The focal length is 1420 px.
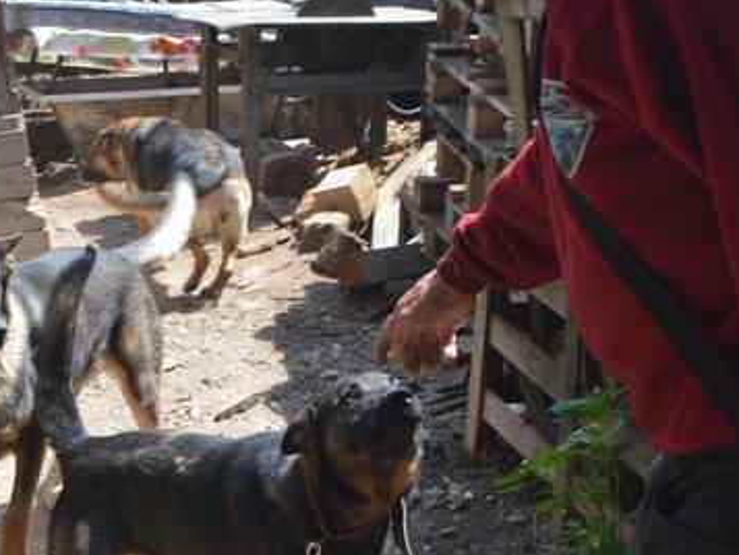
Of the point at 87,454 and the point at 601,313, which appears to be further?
the point at 87,454

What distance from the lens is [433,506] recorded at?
560 centimetres

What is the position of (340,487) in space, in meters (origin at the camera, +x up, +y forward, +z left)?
(-0.55, 3.78, 0.08)

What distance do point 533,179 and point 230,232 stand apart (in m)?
6.36

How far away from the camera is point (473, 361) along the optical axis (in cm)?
582

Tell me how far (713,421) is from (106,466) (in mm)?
2681

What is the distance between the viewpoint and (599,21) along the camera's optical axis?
1928mm

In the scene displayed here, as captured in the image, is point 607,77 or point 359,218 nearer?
point 607,77

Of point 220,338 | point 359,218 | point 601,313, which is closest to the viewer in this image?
point 601,313

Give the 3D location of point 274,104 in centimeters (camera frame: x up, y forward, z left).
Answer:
(157, 1286, 87)

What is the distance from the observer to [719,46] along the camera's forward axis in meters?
1.78

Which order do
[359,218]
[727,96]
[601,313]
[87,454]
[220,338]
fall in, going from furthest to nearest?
[359,218], [220,338], [87,454], [601,313], [727,96]

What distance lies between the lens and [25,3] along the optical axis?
40.3 ft

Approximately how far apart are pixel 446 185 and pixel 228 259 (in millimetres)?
2348

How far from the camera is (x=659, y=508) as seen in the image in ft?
7.26

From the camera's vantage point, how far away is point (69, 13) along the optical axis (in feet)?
40.2

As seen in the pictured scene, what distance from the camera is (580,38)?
1.96 meters

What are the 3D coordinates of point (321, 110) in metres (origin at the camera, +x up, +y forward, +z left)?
(1.44, 12.27, 0.42)

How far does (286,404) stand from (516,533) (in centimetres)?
176

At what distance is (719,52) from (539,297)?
11.5 feet

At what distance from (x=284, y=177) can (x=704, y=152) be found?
30.8ft

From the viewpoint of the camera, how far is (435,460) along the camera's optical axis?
5946 millimetres
